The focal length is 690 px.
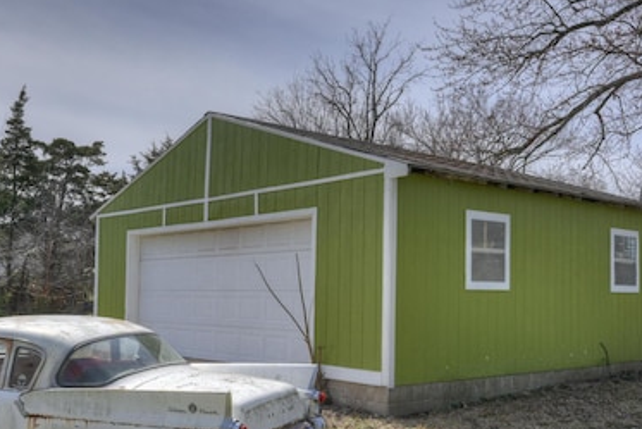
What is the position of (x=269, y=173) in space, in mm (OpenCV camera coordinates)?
(-776, -606, 10271)

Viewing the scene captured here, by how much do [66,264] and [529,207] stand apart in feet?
62.2

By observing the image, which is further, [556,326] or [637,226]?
[637,226]

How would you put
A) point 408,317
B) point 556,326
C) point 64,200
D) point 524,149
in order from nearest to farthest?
point 408,317
point 556,326
point 524,149
point 64,200

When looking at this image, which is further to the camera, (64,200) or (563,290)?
(64,200)

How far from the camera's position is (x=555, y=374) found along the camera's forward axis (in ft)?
34.4

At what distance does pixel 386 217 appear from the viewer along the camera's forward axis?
8390 mm

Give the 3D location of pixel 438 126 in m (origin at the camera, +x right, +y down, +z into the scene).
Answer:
(5.00, -3.75, 30.65)

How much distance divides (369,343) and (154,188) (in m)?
5.91

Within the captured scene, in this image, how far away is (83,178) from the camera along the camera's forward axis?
2986 cm

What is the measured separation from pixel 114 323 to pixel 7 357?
0.96 meters

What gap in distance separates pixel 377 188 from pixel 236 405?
177 inches

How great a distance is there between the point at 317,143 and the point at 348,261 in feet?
5.58

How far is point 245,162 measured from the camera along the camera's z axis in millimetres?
10714

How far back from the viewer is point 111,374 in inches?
202

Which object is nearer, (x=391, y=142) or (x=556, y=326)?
(x=556, y=326)

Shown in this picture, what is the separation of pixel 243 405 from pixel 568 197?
7.82 m

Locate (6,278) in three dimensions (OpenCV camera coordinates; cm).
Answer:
(-1081, 217, 2287)

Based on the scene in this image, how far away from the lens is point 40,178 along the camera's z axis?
28445mm

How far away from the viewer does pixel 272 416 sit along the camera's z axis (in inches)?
192

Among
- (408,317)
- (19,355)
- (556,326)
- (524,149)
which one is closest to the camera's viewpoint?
(19,355)

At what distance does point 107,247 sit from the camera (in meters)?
13.5

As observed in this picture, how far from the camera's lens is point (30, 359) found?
5.05 metres
